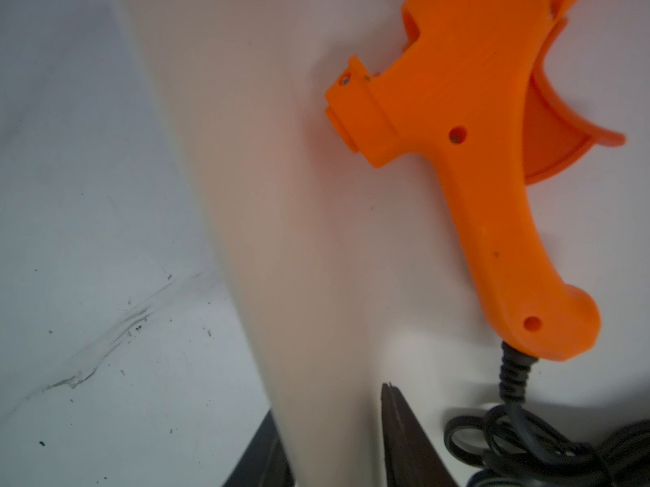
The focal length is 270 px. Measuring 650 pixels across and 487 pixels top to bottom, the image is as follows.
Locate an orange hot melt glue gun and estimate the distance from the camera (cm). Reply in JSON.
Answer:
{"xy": [477, 169], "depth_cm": 7.7}

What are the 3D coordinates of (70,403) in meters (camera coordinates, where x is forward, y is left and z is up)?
(0.182, 0.167, -0.098)

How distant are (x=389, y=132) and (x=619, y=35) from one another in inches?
2.79

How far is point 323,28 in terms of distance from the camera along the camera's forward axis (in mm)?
95

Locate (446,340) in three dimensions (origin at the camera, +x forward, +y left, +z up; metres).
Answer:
(0.114, -0.051, -0.038)

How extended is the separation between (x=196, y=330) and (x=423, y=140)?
0.14 m

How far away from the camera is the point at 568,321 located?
0.262ft

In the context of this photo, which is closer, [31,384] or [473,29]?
[473,29]

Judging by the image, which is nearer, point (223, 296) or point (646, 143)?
point (646, 143)

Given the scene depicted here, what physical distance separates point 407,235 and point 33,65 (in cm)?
18.8

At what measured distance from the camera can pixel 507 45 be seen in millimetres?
69

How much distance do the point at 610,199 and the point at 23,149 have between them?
0.26m

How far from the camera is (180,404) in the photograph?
0.16 meters

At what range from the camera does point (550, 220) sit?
0.09 metres

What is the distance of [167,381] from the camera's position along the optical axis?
6.20 inches

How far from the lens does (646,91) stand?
0.257ft

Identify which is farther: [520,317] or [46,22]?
[46,22]

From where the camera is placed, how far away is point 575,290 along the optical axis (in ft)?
0.27
